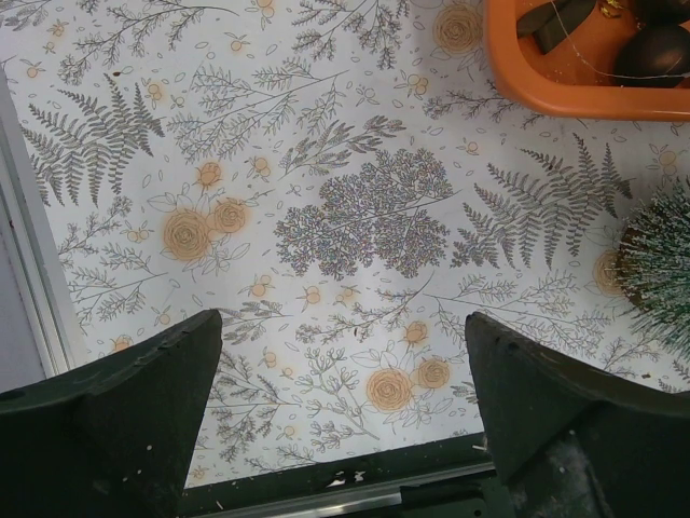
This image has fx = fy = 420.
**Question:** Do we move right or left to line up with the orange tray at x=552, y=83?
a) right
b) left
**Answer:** a) right

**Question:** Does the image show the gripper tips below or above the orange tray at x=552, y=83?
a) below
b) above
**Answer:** a) below

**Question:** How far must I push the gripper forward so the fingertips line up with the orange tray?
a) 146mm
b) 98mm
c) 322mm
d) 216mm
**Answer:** a) 146mm

